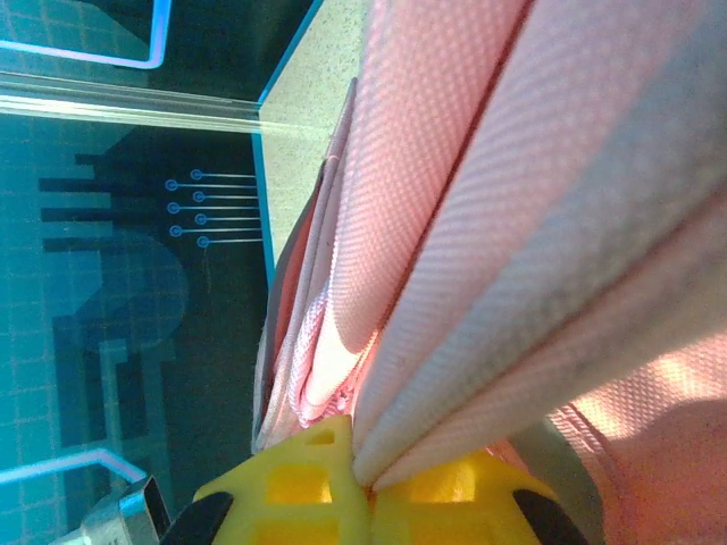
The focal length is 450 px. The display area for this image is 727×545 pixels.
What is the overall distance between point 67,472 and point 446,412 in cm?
70.6

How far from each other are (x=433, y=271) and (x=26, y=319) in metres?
0.701

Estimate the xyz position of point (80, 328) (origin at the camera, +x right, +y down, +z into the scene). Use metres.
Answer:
(-0.397, 0.072, 0.613)

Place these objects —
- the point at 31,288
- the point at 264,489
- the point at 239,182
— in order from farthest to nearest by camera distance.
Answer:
1. the point at 239,182
2. the point at 31,288
3. the point at 264,489

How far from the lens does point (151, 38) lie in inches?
21.97

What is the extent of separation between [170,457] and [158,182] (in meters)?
0.415

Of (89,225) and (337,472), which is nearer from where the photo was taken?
(337,472)

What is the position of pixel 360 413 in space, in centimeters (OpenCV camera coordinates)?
(-0.1, 2.3, 7.4)

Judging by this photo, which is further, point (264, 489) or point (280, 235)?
point (280, 235)

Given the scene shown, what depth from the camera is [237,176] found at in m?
0.750

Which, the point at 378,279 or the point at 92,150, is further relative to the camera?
the point at 92,150

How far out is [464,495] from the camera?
0.217ft

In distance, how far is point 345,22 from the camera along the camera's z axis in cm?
43.0

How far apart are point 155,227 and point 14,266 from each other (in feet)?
0.601

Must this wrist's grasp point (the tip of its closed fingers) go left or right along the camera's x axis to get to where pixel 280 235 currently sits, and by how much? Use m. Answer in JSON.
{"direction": "left", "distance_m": 0.125}

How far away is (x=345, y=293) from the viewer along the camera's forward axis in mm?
82

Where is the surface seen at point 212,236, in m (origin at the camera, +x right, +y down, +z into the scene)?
(-0.245, -0.065, 0.716)

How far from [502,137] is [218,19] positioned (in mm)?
600

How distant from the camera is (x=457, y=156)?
0.213ft

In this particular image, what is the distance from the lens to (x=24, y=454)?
0.566 metres

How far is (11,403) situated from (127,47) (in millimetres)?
485

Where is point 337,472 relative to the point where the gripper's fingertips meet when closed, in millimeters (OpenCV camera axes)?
(-6, -4, -24)

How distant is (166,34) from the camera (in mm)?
554

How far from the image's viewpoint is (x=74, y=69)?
0.605 meters

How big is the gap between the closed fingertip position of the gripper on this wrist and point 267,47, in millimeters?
628

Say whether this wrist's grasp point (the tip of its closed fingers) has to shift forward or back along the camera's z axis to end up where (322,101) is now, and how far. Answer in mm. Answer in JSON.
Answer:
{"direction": "forward", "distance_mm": 397}

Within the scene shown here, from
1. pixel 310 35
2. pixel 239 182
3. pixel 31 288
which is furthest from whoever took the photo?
pixel 239 182
